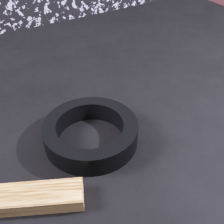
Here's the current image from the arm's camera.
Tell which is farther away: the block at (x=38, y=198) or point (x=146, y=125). point (x=146, y=125)
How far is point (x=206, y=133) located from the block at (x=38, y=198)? 202mm
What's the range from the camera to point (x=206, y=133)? 334mm
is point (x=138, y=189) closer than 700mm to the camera yep
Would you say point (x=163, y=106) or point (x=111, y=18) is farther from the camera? point (x=111, y=18)
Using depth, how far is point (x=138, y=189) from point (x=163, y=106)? 138mm
